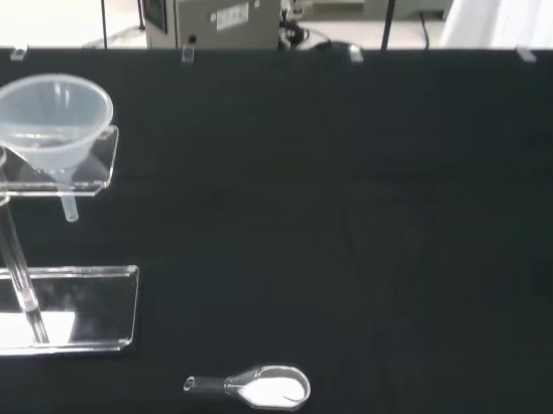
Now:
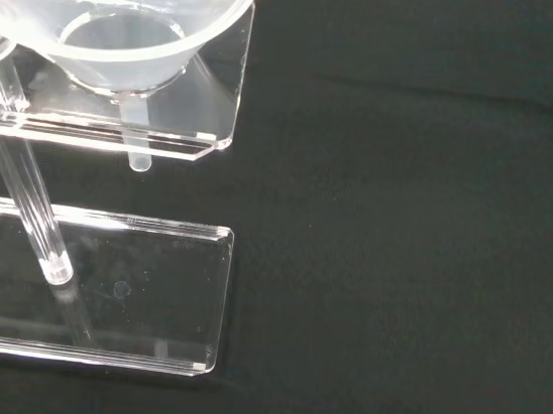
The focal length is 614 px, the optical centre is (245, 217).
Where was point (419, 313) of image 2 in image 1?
[256, 297]
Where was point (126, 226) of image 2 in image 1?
[71, 274]
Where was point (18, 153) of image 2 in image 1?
[5, 219]
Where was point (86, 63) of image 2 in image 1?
[40, 157]
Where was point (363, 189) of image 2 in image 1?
[220, 235]
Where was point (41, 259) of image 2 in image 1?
[18, 292]
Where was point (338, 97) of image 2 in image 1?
[202, 184]
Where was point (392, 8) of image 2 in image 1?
[234, 128]
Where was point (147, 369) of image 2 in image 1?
[89, 350]
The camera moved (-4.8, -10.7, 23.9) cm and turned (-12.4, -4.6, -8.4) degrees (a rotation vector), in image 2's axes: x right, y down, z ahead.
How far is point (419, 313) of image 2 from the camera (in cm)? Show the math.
Match in image 1: (256, 297)
Lens distortion: small
Without the rotation = (256, 297) rotated by (12.4, 4.6, 8.4) degrees = (303, 168)
Disparity in y = 168 - 313 = -145 px
Pixels from centre = 168 - 217 = -49 px
Depth = (focal length * move down - pixels from centre * move ahead) / disparity = (614 * (-10.7) - (-49) * 23.9) / (-145) = (-6569.8 - (-1171.1)) / (-145) = -5398.7 / (-145) = 37.2 cm
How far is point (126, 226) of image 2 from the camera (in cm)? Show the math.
Match in image 1: (71, 274)
Lens distortion: small
Without the rotation = (71, 274) rotated by (12.4, 4.6, 8.4) degrees = (125, 119)
Disparity in y = 119 - 226 = -107 px
Pixels from centre = 119 - 217 = -98 px
Depth = (focal length * move down - pixels from centre * move ahead) / disparity = (614 * (-10.7) - (-98) * 23.9) / (-107) = (-6569.8 - (-2342.2)) / (-107) = -4227.6 / (-107) = 39.5 cm
